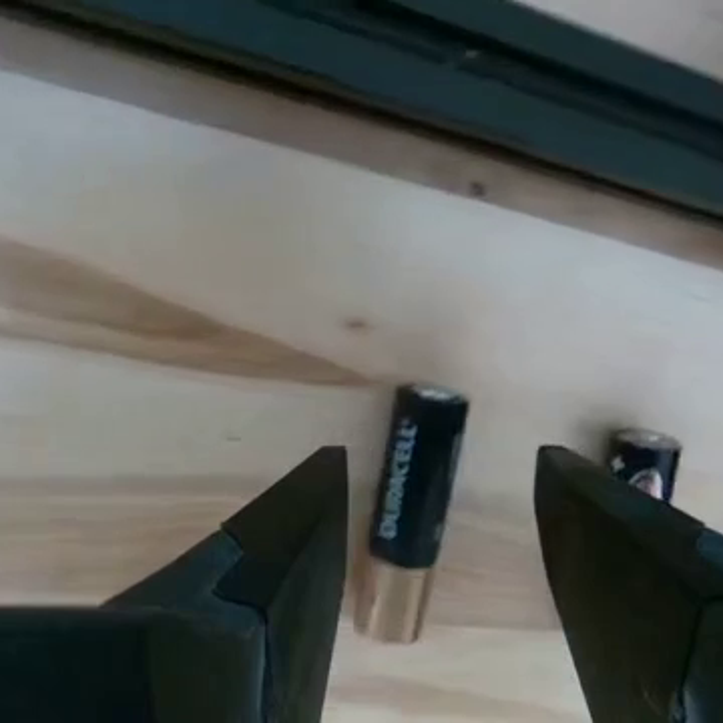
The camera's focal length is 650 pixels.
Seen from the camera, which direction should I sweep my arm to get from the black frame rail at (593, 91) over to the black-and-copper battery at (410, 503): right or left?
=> left
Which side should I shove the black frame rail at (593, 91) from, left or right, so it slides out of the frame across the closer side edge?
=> left
